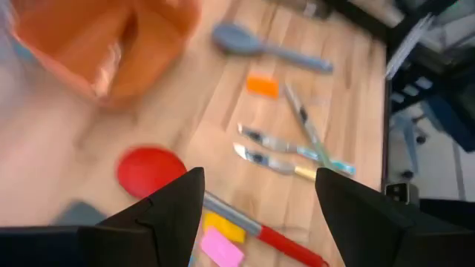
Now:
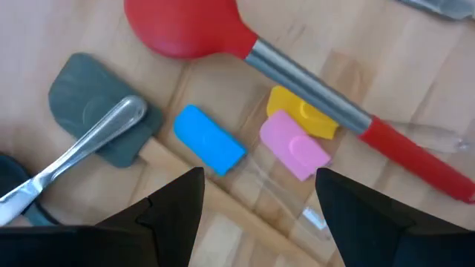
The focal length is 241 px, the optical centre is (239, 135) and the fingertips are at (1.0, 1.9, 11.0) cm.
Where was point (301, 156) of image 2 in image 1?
[227, 255]
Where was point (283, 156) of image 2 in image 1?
[216, 258]
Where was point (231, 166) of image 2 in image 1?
out of view
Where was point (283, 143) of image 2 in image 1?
[215, 249]
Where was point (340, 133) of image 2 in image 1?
[247, 237]
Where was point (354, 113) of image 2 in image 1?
[252, 223]
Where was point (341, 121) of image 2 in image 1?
[246, 228]
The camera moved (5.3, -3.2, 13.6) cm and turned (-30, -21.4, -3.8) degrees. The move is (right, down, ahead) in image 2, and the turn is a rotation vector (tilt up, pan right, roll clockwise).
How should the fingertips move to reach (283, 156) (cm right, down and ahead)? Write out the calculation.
In image 1: (216, 258)
Lens distortion: small
Corrected for the turn = (216, 258) rotated by (30, 21.4, 3.8) degrees = (304, 124)
Disparity in y = 124 - 156 = -32 px
Pixels from centre = 124 - 135 = -11 px
Depth = (focal length × move down - pixels from centre × move ahead) / disparity = (241 × (-3.2) - (-11) × 13.6) / (-32) = (-771.2 - (-149.6)) / (-32) = -621.6 / (-32) = 19.4 cm
Right of the camera = (x - centre x) × depth / focal length = (283 - 239) × 19.4 / 241 = 3.5 cm
Down from the camera = (y - centre y) × depth / focal length = (156 - 135) × 19.4 / 241 = 1.7 cm
From the fingertips = (right, down, depth) - fingertips = (3.5, 1.7, 19.4) - (1.0, 1.9, 11.0) = (2.5, -0.2, 8.4) cm
Is that point where the fingertips would close? no
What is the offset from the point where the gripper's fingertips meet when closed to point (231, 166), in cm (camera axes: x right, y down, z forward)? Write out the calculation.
In image 1: out of view, so can't triangulate
Depth by eye ≈ 19.7 cm
Right of the camera = (x - centre x) × depth / focal length = (231 - 239) × 19.7 / 241 = -0.7 cm
Down from the camera = (y - centre y) × depth / focal length = (166 - 135) × 19.7 / 241 = 2.5 cm
From the fingertips = (right, down, depth) - fingertips = (-0.7, 2.5, 19.7) - (1.0, 1.9, 11.0) = (-1.7, 0.6, 8.7) cm
Is that point where the fingertips would close? no
